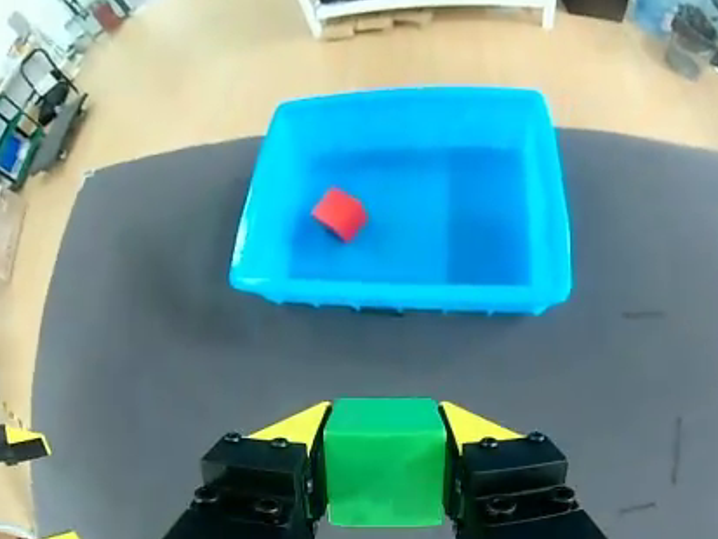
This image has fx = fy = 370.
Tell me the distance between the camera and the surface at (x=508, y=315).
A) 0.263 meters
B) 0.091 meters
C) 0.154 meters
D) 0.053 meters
A) 0.263 meters
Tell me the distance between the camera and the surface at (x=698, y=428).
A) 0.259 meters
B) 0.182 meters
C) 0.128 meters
B) 0.182 meters
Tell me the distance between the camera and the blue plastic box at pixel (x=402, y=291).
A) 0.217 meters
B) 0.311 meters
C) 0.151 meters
A) 0.217 meters
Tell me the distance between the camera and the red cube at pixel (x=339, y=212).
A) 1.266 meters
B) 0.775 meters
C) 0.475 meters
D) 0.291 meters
D) 0.291 meters
